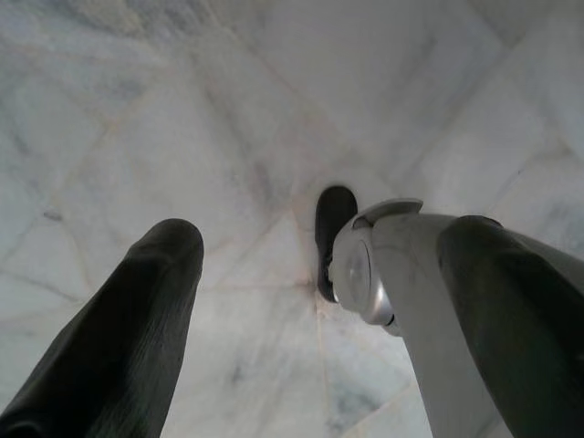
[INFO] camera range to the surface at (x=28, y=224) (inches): 23.3
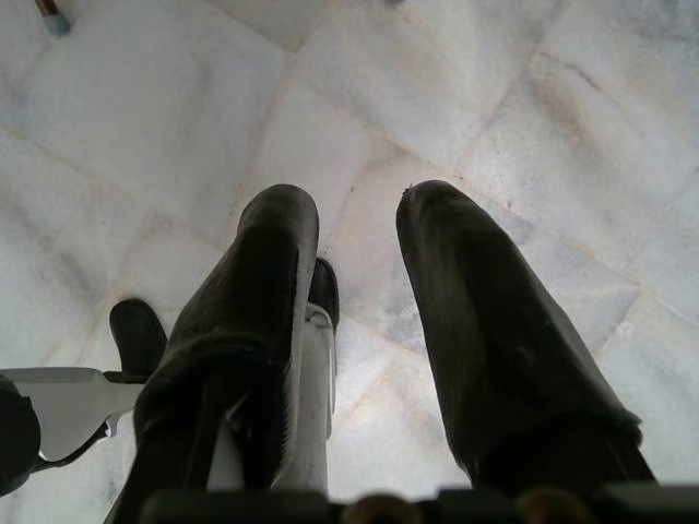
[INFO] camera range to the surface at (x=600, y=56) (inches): 23.5
